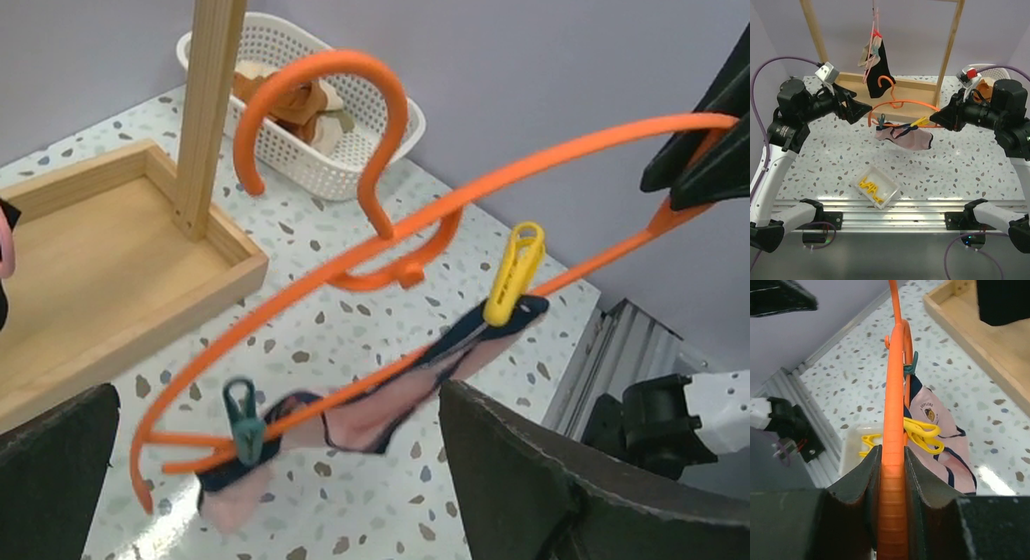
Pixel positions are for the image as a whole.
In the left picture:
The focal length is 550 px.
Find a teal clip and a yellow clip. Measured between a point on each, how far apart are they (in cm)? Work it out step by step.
Teal clip: pixel (242, 423), depth ≈ 29.2 cm
Yellow clip: pixel (512, 275), depth ≈ 28.5 cm
Difference across the image ≈ 16.2 cm
Depth difference = 29.2 - 28.5 = 0.7 cm
Distance = √(difference across the image² + depth difference²) = √(16.2² + 0.7²) = 16.2 cm
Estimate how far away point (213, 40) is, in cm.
47.5
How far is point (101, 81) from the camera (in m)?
0.721
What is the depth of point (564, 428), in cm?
66.3
